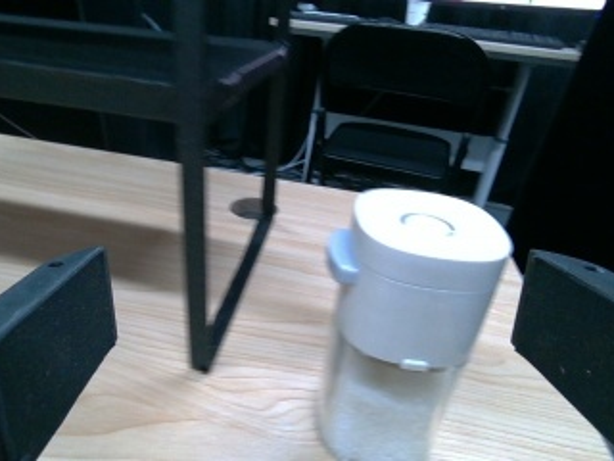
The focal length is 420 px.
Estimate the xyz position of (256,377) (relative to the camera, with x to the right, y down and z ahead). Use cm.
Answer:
(-2.8, 8.0, 22.4)

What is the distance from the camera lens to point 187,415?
0.198 m

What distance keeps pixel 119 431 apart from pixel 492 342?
0.732 feet

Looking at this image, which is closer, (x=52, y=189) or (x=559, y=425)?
(x=559, y=425)

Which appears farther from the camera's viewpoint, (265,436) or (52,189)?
(52,189)

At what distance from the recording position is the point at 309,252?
0.338m

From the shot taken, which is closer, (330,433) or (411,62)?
(330,433)

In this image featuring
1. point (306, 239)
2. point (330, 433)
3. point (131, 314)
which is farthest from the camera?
point (306, 239)

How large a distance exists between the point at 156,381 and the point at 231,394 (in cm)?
4.0

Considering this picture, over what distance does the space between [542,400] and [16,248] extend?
1.171 feet

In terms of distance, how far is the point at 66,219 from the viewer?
1.091ft

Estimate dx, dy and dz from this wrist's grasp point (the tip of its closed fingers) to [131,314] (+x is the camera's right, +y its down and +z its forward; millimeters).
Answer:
(-109, 45, 139)

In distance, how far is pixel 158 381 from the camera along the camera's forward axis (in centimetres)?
21.2

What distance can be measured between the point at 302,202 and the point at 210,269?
144 mm

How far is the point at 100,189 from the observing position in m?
0.389

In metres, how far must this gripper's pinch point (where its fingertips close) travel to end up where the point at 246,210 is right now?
0.282

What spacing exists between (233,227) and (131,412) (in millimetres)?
187

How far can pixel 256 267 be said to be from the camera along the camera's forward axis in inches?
12.27

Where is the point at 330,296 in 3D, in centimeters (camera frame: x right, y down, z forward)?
(1.6, 4.6, 29.3)

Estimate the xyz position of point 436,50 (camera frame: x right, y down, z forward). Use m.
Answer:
(0.286, -0.400, 0.949)

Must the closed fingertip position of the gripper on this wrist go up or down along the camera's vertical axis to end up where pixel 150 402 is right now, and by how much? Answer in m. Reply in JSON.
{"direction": "down", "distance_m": 0.079}

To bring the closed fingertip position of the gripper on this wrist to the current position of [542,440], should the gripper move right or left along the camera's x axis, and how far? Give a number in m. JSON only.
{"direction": "right", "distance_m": 0.116}

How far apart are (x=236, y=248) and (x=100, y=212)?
0.130 meters

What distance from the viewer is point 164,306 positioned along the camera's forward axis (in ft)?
0.856

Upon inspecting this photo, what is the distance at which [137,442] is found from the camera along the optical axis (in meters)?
0.182

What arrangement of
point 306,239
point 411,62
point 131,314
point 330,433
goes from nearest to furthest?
1. point 330,433
2. point 131,314
3. point 306,239
4. point 411,62

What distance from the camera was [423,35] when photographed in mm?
936
